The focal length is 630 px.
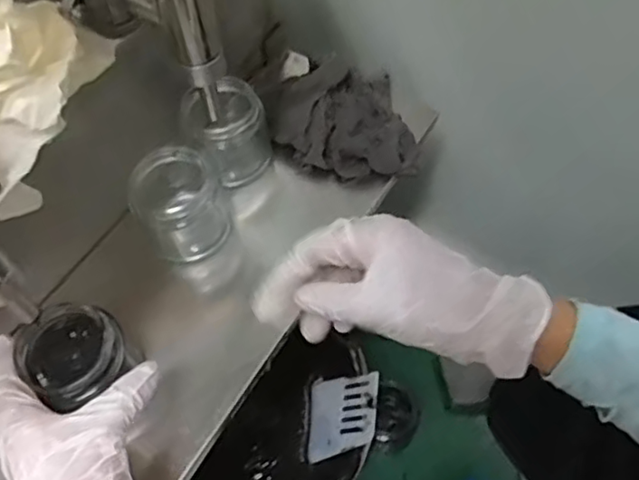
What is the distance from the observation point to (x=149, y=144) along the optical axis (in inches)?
22.02

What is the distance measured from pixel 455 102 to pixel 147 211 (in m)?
0.360

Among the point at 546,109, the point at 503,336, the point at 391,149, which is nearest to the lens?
the point at 503,336

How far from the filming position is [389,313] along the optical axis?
12.43 inches

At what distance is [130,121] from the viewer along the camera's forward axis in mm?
542

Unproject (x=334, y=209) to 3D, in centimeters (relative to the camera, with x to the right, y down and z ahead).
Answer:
(1.2, -2.5, 51.4)

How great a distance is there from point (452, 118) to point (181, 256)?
0.345 meters

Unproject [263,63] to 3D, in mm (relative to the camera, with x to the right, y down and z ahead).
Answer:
(-52, -163, 588)

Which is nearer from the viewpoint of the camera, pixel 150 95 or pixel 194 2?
pixel 194 2

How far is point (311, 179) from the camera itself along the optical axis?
525 millimetres

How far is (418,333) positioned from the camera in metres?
0.312

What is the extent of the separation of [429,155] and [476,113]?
2.97 inches

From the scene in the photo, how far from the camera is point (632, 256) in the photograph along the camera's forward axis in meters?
0.664

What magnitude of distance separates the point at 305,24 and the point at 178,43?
0.363m

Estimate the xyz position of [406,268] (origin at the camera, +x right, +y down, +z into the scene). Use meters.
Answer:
(0.043, 0.014, 0.312)

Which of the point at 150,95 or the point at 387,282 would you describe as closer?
the point at 387,282

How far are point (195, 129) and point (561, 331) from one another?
11.95 inches

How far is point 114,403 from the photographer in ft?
1.177

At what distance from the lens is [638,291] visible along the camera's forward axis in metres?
0.690

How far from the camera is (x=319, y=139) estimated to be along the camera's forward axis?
50.7 centimetres

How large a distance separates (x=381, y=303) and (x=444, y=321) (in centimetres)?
3.2

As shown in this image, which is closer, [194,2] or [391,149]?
[194,2]

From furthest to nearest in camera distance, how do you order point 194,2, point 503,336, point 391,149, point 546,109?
1. point 546,109
2. point 391,149
3. point 194,2
4. point 503,336
